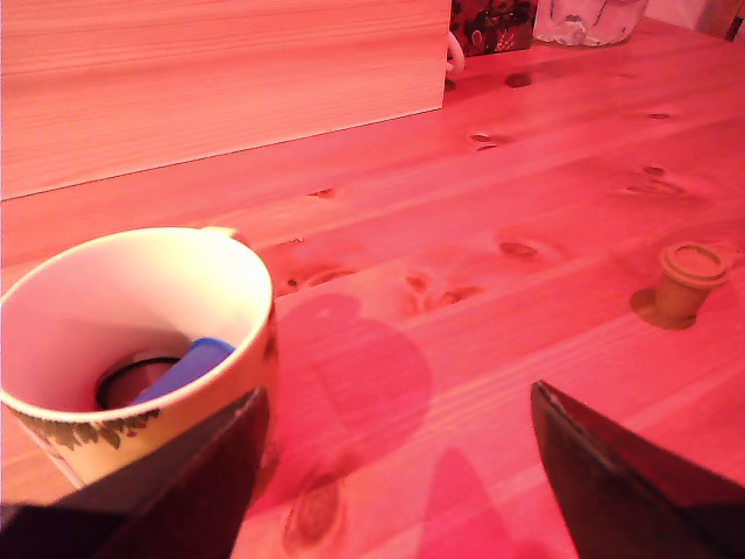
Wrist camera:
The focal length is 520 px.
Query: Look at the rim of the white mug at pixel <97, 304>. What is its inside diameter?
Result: roughly 80 mm
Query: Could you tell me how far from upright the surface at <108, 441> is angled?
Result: roughly 1 degree
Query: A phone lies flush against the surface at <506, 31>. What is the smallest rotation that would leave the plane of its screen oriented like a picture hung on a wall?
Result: roughly 3 degrees
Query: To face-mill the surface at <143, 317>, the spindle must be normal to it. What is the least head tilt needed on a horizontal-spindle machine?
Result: roughly 4 degrees
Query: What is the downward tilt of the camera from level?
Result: roughly 40 degrees
